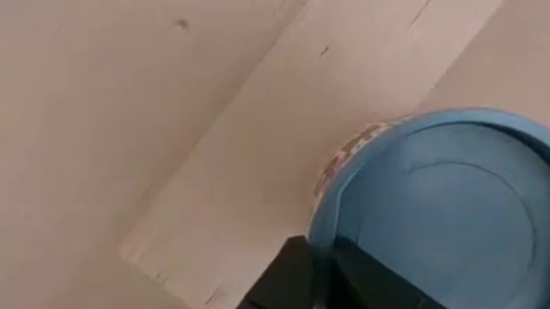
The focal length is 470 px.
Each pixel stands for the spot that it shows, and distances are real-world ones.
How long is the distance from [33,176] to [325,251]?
97 millimetres

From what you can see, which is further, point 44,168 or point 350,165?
point 44,168

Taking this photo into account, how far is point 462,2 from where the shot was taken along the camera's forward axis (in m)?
0.148

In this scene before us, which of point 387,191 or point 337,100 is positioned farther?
point 337,100

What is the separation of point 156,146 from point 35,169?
0.124 feet

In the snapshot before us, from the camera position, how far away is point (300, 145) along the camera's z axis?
14.8 centimetres

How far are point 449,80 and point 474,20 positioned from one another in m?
0.019

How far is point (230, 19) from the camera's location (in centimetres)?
14.3

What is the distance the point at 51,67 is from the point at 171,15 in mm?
39

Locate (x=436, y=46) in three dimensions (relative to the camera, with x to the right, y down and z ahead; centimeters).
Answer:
(5.0, -3.3, 14.8)

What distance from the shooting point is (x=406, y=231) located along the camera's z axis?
113 millimetres

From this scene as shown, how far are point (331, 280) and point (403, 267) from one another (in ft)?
0.090

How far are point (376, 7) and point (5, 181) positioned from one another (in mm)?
125

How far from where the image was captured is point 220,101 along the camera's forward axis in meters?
0.145

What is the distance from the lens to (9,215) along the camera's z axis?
0.144m

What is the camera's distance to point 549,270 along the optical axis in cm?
11.4

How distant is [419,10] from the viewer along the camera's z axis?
147mm

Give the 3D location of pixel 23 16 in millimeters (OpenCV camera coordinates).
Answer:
(-74, -40, 140)

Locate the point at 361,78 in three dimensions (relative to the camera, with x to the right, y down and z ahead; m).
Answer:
(0.027, -0.023, 0.148)

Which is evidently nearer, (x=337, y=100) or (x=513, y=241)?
(x=513, y=241)

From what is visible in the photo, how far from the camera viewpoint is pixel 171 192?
14.7 centimetres
